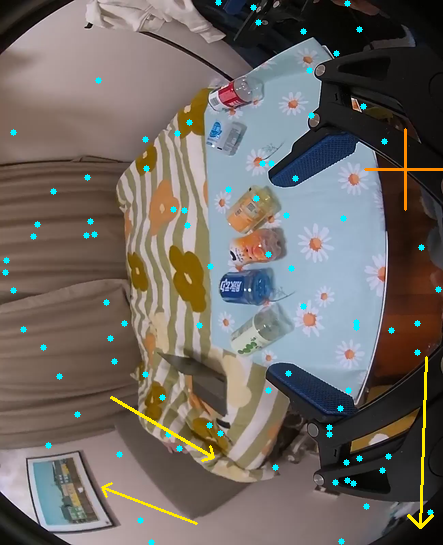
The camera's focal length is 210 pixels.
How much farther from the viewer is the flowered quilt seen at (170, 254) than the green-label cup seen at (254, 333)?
~60.1 centimetres.

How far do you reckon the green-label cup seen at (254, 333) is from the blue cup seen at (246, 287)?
~8.5 centimetres.

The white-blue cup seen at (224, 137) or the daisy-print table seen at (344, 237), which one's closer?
The daisy-print table.

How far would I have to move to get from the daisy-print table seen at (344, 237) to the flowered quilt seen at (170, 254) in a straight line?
~79.0 centimetres.

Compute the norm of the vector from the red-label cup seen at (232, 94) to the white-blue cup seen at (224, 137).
~11.6 centimetres.

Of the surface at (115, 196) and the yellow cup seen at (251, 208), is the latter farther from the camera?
No.

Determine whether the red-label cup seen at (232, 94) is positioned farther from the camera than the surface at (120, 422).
No.

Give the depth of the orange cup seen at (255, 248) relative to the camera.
~35.1 centimetres.

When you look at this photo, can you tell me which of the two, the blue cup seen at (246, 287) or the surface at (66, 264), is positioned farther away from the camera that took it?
The surface at (66, 264).

